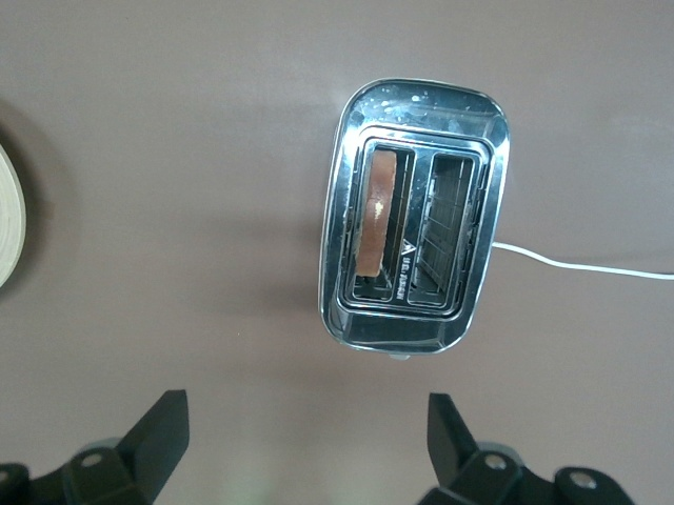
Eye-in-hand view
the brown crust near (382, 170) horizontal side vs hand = Right.
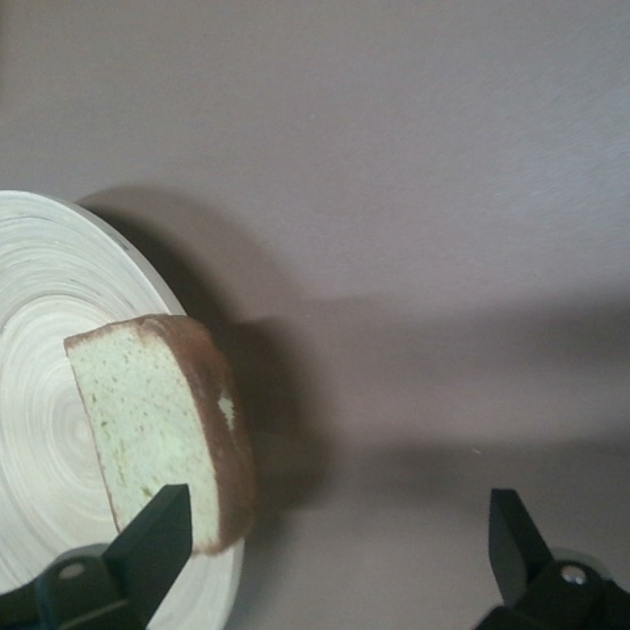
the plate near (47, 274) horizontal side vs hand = Left.
